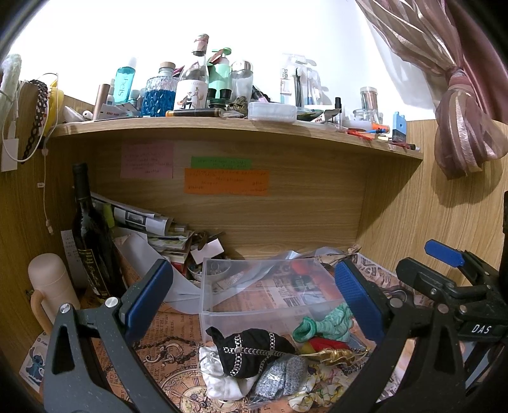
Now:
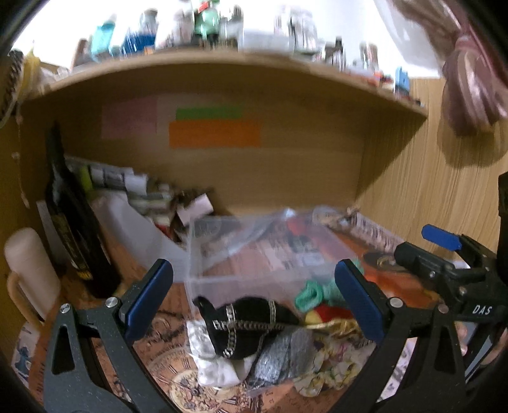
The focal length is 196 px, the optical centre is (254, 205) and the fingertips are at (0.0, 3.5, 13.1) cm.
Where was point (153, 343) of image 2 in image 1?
[167, 364]
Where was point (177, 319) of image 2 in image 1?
[190, 346]
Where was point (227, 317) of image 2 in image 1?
[234, 344]
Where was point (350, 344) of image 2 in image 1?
[339, 370]
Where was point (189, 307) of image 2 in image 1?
[200, 336]
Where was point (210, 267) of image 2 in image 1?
[220, 302]
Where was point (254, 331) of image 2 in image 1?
[256, 356]
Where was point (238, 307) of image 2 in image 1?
[245, 336]
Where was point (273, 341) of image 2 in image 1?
[272, 365]
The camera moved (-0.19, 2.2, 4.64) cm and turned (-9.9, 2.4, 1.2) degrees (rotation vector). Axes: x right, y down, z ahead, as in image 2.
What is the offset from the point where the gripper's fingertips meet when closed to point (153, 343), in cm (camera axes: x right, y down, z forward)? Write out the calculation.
Same point in image 1: (167, 364)
Lens distortion: too large to triangulate
Estimated depth ≈ 17.9 cm
Right of the camera ≈ -12.9 cm
Down from the camera ≈ 17.8 cm
Offset = (right, down, depth) − fingertips = (-12.9, 17.8, 17.9) − (0.0, 3.5, 13.1) = (-12.9, 14.3, 4.8) cm
Would closing now pinch that exact spot? no
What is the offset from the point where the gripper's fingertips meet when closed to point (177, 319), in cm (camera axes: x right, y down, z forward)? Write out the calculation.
Same point in image 1: (190, 346)
Lens distortion: too large to triangulate
Estimated depth ≈ 22.5 cm
Right of the camera ≈ -10.7 cm
Down from the camera ≈ 16.0 cm
Offset = (right, down, depth) − fingertips = (-10.7, 16.0, 22.5) − (0.0, 3.5, 13.1) = (-10.7, 12.5, 9.4) cm
Would closing now pinch that exact spot? no
